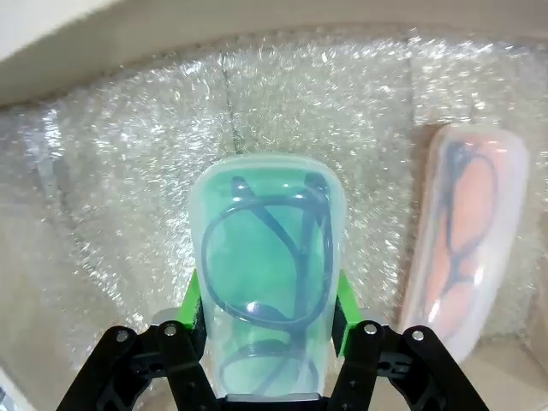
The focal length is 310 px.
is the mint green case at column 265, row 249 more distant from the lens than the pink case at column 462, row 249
No
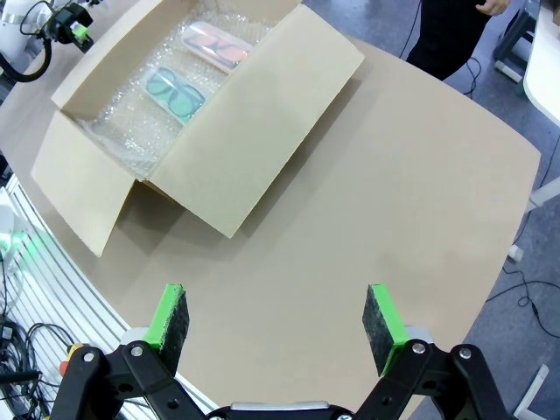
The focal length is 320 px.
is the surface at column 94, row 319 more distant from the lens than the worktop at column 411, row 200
Yes
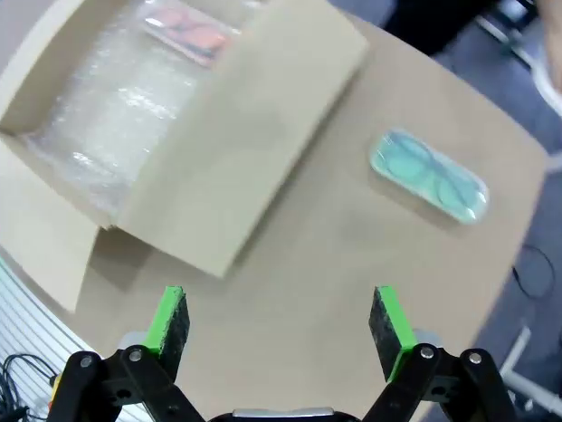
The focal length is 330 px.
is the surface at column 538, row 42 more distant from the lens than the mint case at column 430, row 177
Yes
